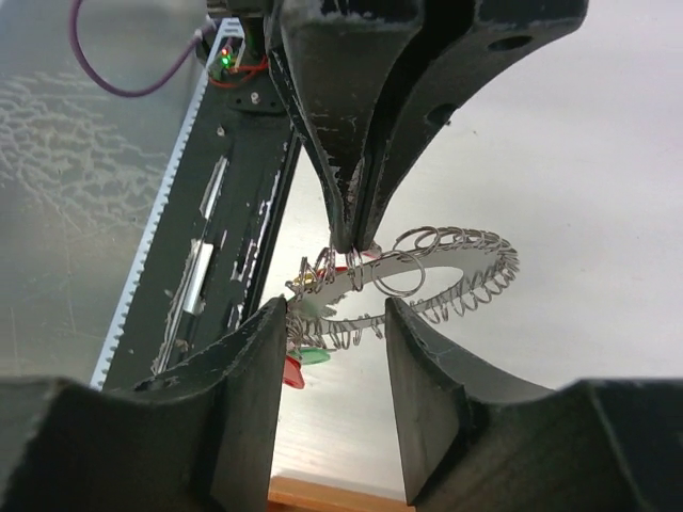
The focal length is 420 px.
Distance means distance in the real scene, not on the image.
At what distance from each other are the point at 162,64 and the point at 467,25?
1.741ft

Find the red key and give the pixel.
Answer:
[289,371]

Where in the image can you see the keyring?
(459,264)

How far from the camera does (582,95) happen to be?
0.417 metres

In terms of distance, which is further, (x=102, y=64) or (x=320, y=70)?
(x=102, y=64)

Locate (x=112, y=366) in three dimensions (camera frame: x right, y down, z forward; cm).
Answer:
(-21.3, 10.2, 38.5)

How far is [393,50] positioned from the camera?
68mm

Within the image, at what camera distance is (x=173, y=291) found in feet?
1.316

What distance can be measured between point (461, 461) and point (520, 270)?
1.120 feet

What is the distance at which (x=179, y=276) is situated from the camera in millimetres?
406

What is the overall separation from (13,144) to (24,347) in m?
0.248

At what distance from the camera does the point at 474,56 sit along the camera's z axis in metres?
0.075

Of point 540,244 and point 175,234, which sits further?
point 175,234

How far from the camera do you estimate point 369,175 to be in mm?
126

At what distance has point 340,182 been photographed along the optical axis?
0.124 meters

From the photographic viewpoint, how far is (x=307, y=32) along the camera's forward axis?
62 mm

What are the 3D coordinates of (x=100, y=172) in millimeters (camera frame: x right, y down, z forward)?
(-266, -94, 458)

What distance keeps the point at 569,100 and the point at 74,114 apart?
1.813ft

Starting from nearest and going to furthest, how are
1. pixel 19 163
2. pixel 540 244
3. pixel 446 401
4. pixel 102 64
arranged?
pixel 446 401 → pixel 540 244 → pixel 19 163 → pixel 102 64
